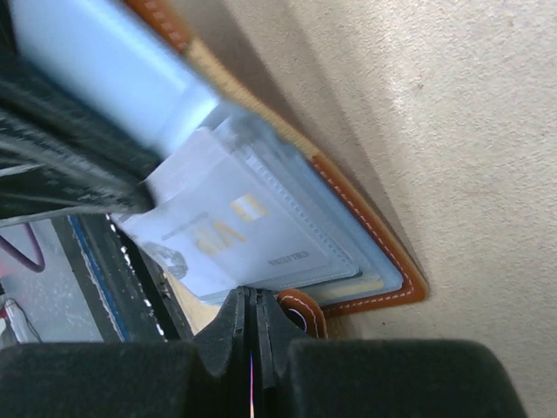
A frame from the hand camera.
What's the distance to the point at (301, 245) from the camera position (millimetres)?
Maybe 123mm.
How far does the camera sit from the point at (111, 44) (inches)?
About 4.1in from the camera.
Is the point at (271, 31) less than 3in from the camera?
No
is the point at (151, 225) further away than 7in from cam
No
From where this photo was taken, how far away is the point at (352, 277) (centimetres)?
I'd say 12.7cm.
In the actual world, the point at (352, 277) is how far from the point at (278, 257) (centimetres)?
Estimated: 2.6cm.
